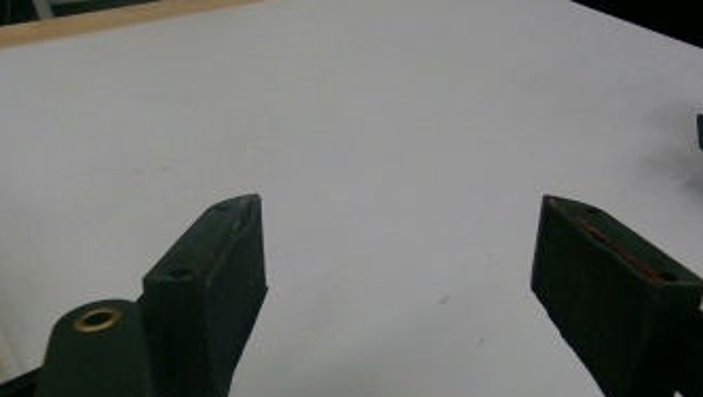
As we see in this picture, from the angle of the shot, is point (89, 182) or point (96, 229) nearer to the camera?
point (96, 229)

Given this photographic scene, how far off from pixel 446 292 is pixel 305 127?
0.436 ft

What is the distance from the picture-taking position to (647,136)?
29.6 cm

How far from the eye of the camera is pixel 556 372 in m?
0.169

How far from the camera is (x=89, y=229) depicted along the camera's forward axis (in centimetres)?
20.4

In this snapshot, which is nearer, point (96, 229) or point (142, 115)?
point (96, 229)

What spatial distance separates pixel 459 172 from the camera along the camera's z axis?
0.254m

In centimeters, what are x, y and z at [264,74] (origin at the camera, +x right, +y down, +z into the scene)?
(-5.9, -8.4, 31.5)

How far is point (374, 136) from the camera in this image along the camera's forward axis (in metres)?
0.272

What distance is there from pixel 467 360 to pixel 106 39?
12.97 inches

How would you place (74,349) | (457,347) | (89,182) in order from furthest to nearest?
(89,182)
(457,347)
(74,349)

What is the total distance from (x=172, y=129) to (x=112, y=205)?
2.50 inches

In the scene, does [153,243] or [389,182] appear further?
[389,182]

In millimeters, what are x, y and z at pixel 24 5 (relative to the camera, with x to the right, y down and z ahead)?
(-991, -585, 1395)

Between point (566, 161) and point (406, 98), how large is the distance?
10.8cm

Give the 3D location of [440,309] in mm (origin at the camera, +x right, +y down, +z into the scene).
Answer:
(36, 45, 186)

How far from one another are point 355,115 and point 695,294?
0.772 ft

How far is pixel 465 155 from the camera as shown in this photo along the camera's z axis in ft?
0.869

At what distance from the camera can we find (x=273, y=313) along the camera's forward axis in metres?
0.180

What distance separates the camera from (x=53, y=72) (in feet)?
0.974

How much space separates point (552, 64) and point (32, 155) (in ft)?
1.175

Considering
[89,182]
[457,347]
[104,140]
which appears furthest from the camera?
[104,140]

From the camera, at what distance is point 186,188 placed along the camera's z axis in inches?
8.94
